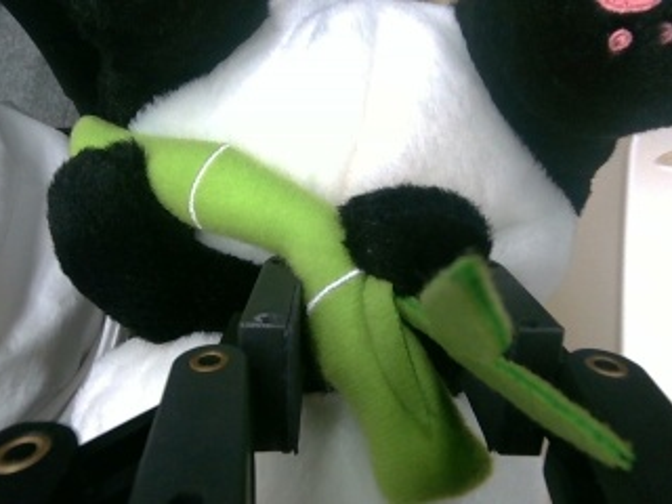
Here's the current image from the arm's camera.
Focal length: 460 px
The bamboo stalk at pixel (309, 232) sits 8.6 cm from the camera.
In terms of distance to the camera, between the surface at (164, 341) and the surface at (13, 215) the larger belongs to the surface at (13, 215).
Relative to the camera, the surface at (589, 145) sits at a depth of 9.5 cm.
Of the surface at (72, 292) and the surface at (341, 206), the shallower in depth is the surface at (341, 206).
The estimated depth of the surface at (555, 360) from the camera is 7.0 cm.
